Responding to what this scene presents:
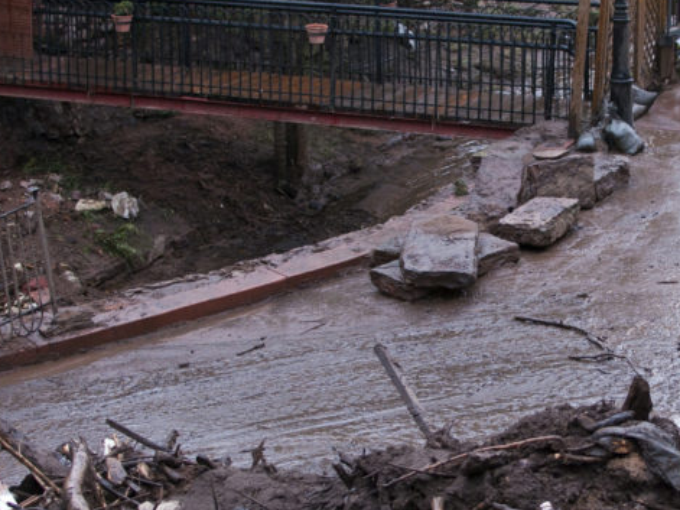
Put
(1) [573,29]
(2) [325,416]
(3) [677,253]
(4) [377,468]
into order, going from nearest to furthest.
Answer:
(4) [377,468] < (2) [325,416] < (3) [677,253] < (1) [573,29]

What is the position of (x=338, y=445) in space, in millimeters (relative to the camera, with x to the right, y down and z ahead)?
(-6, 1197, 9508)

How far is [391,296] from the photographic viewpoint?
12218 millimetres

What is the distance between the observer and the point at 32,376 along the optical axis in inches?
451

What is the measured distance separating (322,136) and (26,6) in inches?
193

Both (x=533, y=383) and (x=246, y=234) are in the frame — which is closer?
(x=533, y=383)

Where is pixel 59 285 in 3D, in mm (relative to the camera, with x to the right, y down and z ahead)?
(-2727, 294, 14992)

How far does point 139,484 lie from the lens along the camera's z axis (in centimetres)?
826

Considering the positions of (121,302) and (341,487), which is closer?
(341,487)

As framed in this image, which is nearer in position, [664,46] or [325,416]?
[325,416]

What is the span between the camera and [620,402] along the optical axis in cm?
954

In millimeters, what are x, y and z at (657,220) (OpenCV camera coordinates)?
(2834, -308, 13262)

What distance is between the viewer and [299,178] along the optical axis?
65.0 ft

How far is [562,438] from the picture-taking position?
7.85 m

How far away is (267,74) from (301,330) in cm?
563

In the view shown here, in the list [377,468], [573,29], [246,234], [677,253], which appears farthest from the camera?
[246,234]

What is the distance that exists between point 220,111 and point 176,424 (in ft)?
23.4

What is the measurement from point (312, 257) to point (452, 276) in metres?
1.70

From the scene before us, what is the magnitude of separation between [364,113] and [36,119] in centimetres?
538

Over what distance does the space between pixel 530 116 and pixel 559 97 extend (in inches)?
20.0

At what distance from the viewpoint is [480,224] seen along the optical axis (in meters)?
13.4

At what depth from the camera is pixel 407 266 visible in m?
12.1

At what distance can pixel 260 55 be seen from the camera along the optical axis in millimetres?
16669
